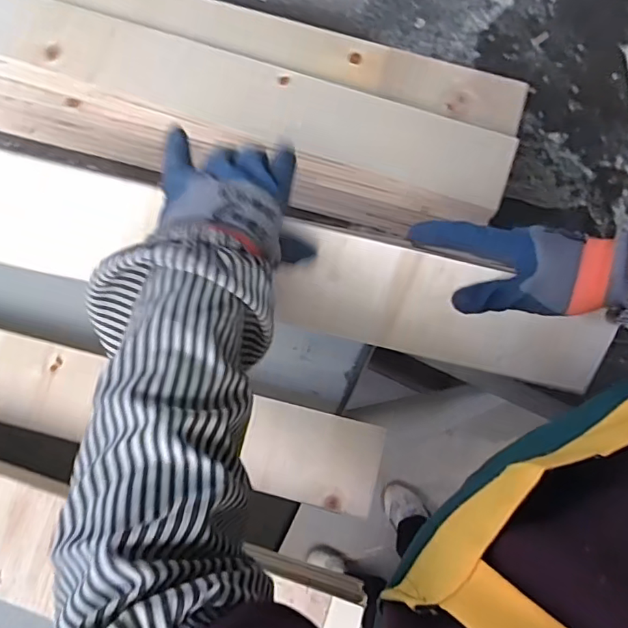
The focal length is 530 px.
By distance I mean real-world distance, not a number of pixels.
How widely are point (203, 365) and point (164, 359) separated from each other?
0.072 feet

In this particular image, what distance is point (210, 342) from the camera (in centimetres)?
30.1

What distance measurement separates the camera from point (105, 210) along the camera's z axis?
0.448m

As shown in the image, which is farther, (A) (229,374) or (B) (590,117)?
(B) (590,117)

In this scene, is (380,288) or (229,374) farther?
(380,288)

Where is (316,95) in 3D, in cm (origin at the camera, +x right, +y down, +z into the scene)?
(0.0, -23.2, 60.0)

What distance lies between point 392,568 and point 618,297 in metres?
0.996

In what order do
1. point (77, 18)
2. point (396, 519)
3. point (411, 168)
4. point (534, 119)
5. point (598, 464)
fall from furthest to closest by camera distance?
point (396, 519)
point (534, 119)
point (77, 18)
point (411, 168)
point (598, 464)

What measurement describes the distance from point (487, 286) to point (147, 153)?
433 millimetres

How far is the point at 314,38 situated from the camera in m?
0.662

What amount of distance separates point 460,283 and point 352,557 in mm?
976

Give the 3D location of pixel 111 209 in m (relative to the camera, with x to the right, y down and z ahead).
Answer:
(-0.171, -0.086, 0.446)

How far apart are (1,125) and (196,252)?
526 mm

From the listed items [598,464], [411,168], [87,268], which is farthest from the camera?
[411,168]

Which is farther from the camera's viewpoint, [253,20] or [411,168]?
[253,20]

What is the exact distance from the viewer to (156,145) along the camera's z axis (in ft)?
2.096

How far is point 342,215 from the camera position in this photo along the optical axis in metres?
0.650

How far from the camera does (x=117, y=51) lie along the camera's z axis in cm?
62.4

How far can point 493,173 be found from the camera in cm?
58.3

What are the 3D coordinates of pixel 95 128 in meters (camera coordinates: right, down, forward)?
(-0.263, -0.219, 0.645)

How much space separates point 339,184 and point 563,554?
0.473 m

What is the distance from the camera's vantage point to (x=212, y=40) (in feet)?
2.090

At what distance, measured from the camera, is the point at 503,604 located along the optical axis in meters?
0.201
